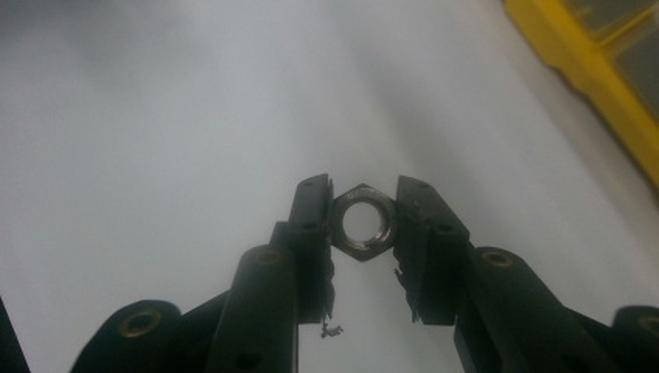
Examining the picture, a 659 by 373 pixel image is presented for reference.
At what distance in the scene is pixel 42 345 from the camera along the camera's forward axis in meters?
0.20

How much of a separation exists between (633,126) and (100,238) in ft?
1.10

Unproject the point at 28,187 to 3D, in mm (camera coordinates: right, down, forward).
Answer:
(-188, 1, 210)

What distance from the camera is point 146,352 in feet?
0.17

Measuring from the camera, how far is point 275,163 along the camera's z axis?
0.715 feet

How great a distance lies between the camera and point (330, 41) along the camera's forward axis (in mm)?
234

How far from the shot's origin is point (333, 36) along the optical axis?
0.23 m

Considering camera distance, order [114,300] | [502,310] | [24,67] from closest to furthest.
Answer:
[502,310] < [114,300] < [24,67]

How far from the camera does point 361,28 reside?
237 mm

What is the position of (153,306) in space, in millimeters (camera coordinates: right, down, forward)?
(-31, 22, 60)

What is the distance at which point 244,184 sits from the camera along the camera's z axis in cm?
21.5

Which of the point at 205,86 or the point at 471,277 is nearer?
the point at 471,277

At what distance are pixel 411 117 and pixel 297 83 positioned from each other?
8.0 cm

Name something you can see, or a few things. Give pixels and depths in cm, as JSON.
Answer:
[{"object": "steel hex nut", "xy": [361, 250], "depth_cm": 9.1}]

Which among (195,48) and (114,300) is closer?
(114,300)

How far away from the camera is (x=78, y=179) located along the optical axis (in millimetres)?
212

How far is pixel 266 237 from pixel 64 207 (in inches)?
5.02

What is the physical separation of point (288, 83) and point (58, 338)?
8.17 inches
